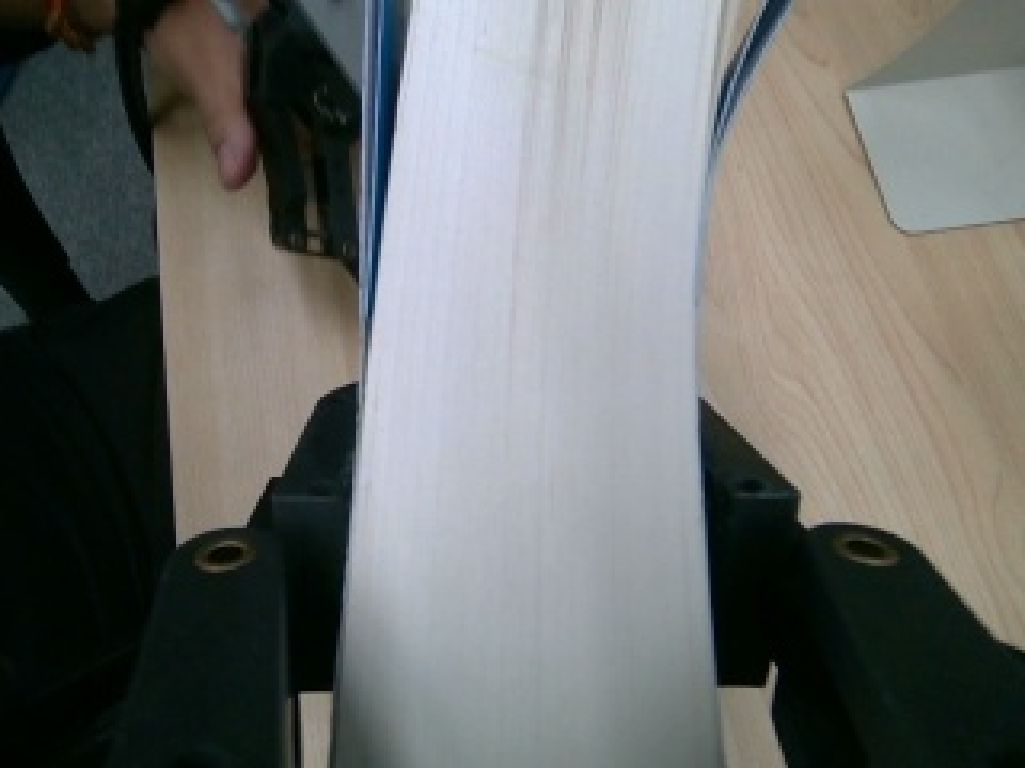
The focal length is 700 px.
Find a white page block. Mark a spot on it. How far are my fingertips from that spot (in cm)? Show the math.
Where the fingertips would meet: at (502, 424), depth ≈ 11.2 cm
White page block: at (539, 385), depth ≈ 7.3 cm
Ahead = object depth - fingertip depth = 7.3 - 11.2 = -3.9 cm
Right of the fingertips ≈ 0.1 cm
Down from the fingertips ≈ -0.6 cm
Total distance = sqrt(ahead^2 + right^2 + down^2) = sqrt((-3.9)^2 + 0.1^2 + (-0.6)^2) = 3.9 cm
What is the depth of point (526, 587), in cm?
6.8
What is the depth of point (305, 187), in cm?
27.2
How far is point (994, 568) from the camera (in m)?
0.287
